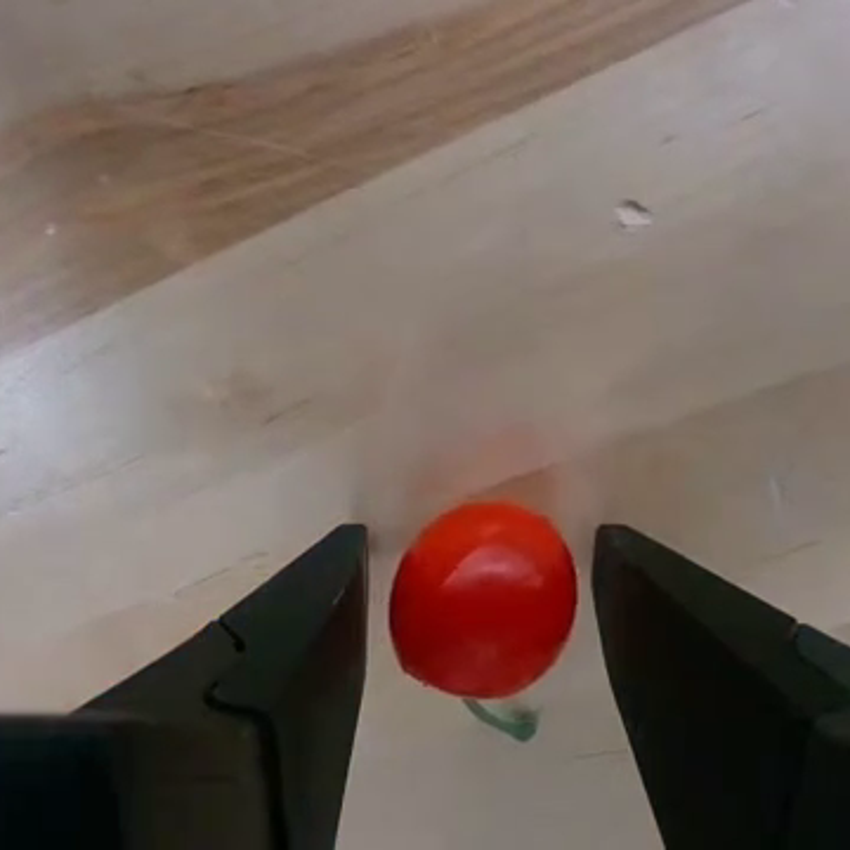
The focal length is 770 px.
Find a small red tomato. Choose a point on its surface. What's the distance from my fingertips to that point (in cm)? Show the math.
Where the fingertips would meet: pixel (496, 566), depth ~ 11.0 cm
Small red tomato: pixel (482, 600), depth ~ 9.5 cm
Forward = object depth - fingertip depth = 9.5 - 11.0 = -1.5 cm
Right of the fingertips ~ -0.3 cm
Down from the fingertips ~ 0.2 cm
Straight-line distance = sqrt(forward**2 + right**2 + down**2) = sqrt((-1.5)**2 + (-0.3)**2 + 0.2**2) = 1.5 cm
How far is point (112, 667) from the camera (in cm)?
12.3
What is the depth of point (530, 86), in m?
0.078
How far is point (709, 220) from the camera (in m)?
0.083
